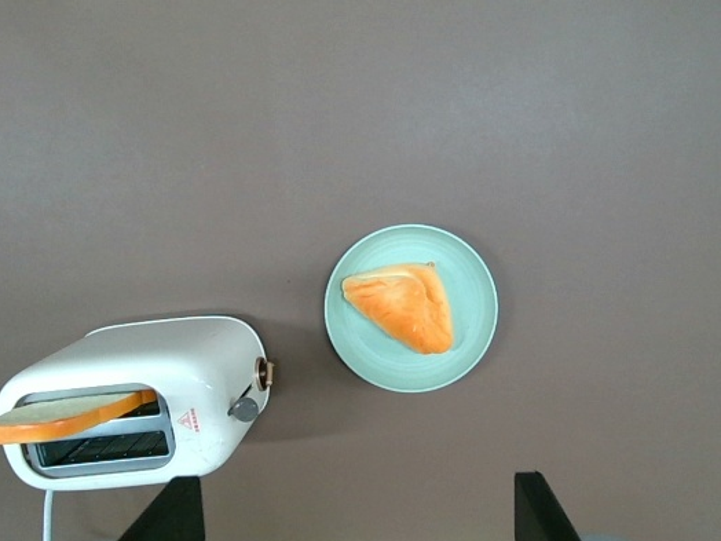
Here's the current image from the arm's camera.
point (x=202, y=387) depth value (m): 0.501
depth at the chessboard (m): Not in the image.
point (x=224, y=452) range from camera (m): 0.515
the green plate distance from viewpoint (m): 0.638
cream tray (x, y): Not in this picture.
the triangular pastry depth (m): 0.587
cream-white toaster visible: Yes.
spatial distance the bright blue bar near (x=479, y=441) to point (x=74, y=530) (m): Not in this picture.
